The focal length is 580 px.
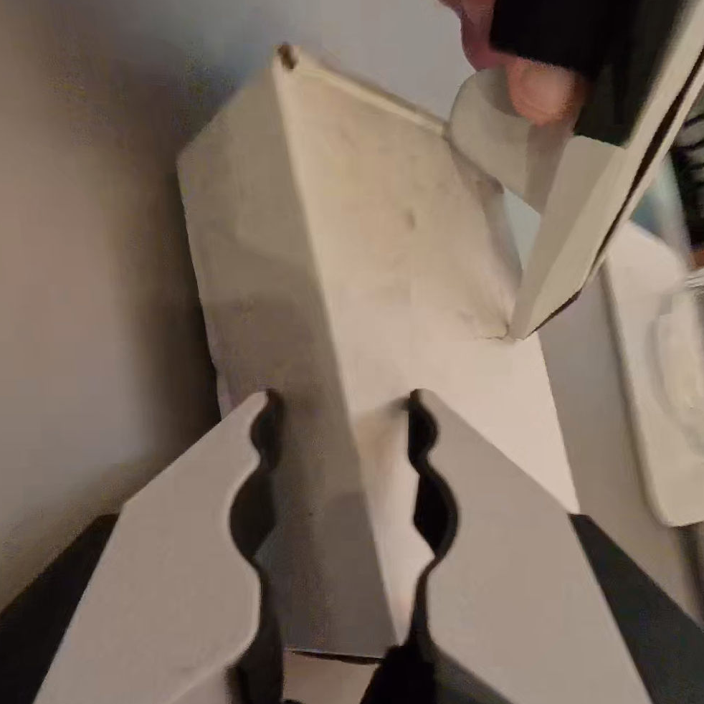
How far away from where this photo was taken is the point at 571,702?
6.0 centimetres

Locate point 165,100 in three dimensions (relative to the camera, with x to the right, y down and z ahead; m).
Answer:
(-0.059, -0.076, 0.199)

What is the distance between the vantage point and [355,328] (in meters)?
0.146

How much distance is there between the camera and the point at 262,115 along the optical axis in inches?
6.25

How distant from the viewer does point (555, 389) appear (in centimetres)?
32.8

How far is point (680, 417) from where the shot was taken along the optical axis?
1.428 ft

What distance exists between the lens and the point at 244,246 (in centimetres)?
16.2

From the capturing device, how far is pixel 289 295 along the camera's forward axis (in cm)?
15.0

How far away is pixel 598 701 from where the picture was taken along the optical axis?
2.36 inches

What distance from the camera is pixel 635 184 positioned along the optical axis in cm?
19.7
